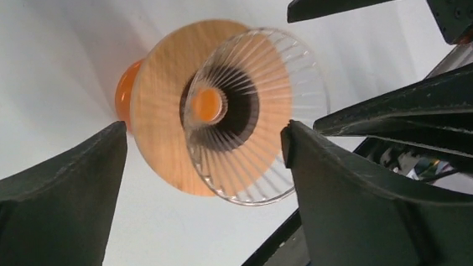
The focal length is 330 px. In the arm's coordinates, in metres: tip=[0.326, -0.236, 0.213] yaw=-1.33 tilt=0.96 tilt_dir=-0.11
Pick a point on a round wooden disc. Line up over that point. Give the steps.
Round wooden disc: at (175, 59)
Spot straight below the gripper: (165, 118)
Offset right in the image ≈ 0.007 m
Offset up in the image ≈ 0.035 m
Image right, in the arm's axes = (cos(yaw), sin(yaw)) = (cos(-1.33), sin(-1.33)) = (0.238, -0.971)
Image up, in the arm's axes = (-sin(yaw), cos(yaw)) = (0.971, 0.238)
Move = offset right * image right + offset up * image up = 0.007 * (0.238, -0.971) + 0.035 * (0.971, 0.238) = (0.036, 0.002) m
Goal = tip + move = (0.326, -0.236) + (0.036, 0.002) = (0.362, -0.234) m
Distance to move = sqrt(0.036^2 + 0.002^2) = 0.036 m
Already lined up (within 0.02 m)? 0.036 >= 0.02, so no
